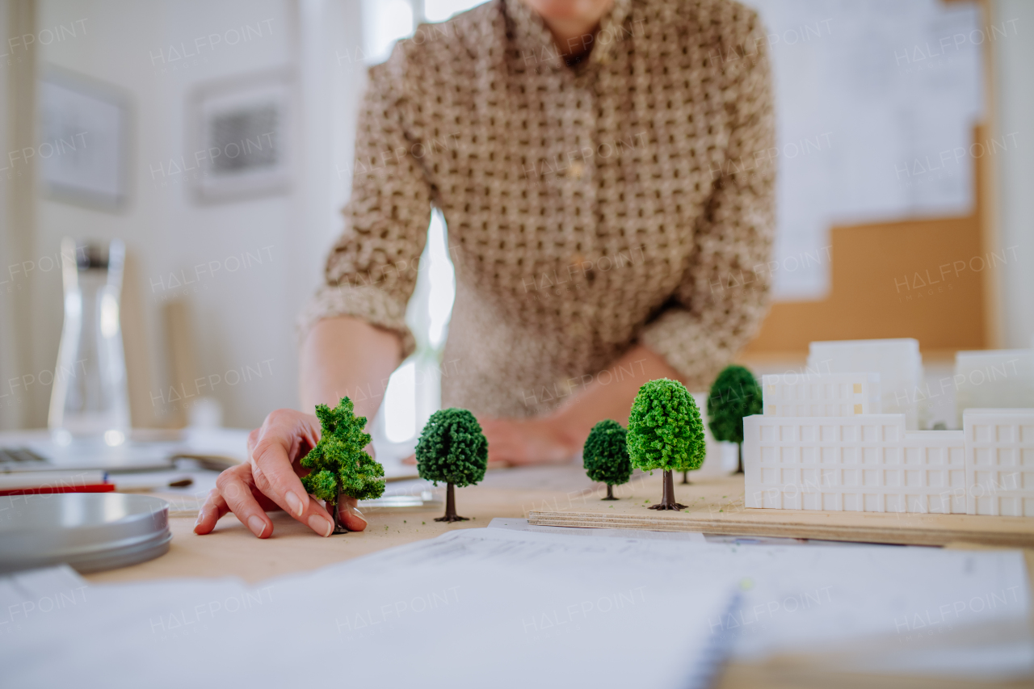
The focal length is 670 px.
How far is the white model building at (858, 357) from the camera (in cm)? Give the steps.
Opposite edges: (806, 370), (922, 370)
Actual span ≈ 12.9 cm
Span in the image = 922 - 806 = 116 px
Distance = focal length × actual span / span in the image = 670 × 12.9 / 116 = 74.5 cm
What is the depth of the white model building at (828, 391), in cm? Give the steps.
Opposite edges: (763, 396), (880, 394)
Actual span ≈ 10.9 cm
Span in the image = √((880 - 763)² + (396 - 394)²) = 117 px
Distance = focal length × actual span / span in the image = 670 × 10.9 / 117 = 62.4 cm
